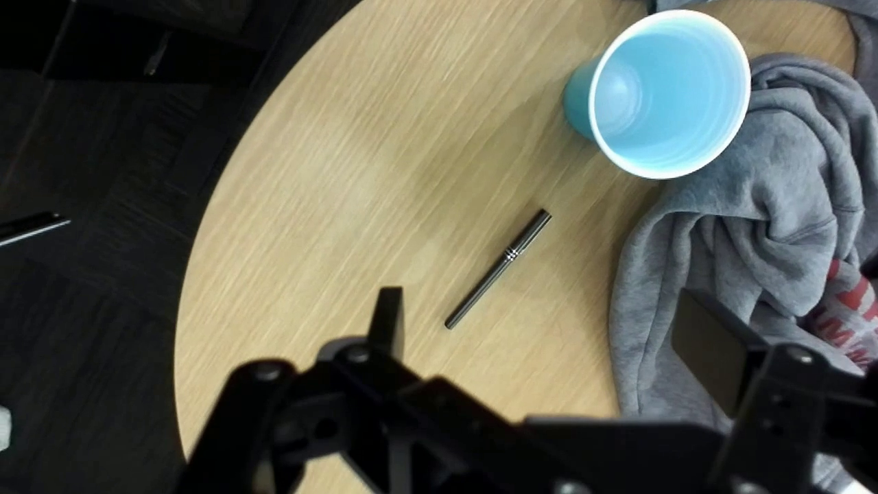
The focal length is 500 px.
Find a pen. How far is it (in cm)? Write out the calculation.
Position in the image: (529, 234)
Edges: (446, 327), (547, 212)
Span in the image = sqrt((547 - 446)**2 + (327 - 212)**2) = 153 px
True span ~ 13.5 cm
Distance from the camera = focal length * true span / span in the image = 500 * 13.5 / 153 = 44.1 cm
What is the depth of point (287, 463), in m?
0.11
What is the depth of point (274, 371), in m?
0.11
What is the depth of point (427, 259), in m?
0.44
